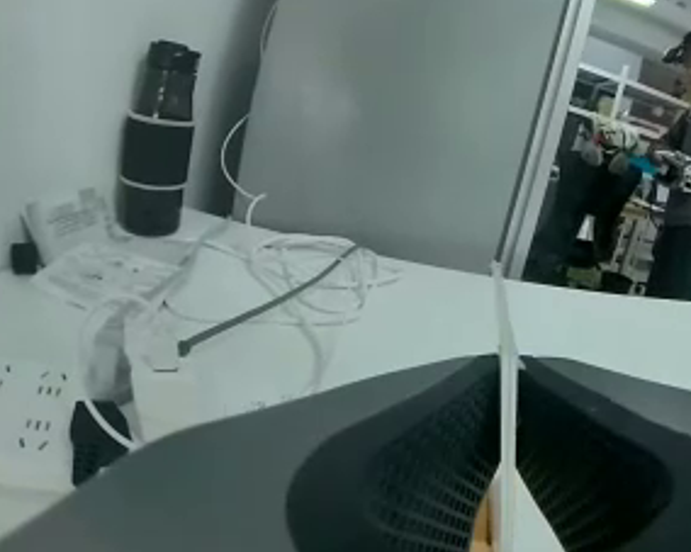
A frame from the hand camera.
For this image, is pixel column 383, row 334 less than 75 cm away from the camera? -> yes
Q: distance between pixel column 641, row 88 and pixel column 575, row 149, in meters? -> 1.688 m
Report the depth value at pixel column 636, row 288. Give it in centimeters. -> 213.0 cm
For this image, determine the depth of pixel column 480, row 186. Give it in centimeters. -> 62.5 cm
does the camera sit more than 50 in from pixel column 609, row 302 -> no
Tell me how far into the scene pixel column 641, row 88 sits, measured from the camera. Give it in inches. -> 89.7 in
